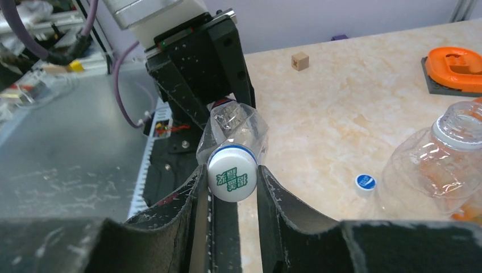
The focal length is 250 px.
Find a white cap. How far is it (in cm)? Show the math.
Position in the image: (231, 165)
Edges: (207, 173), (256, 173)
Span in the image = 256 - 207 = 49 px
True span ≈ 2.7 cm
Distance from the camera = focal length × true span / span in the image = 250 × 2.7 / 49 = 13.8 cm
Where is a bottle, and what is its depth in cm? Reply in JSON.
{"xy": [225, 148], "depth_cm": 14.2}
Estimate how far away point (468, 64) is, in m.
0.49
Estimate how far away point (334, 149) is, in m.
0.42
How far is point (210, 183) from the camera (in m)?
0.14
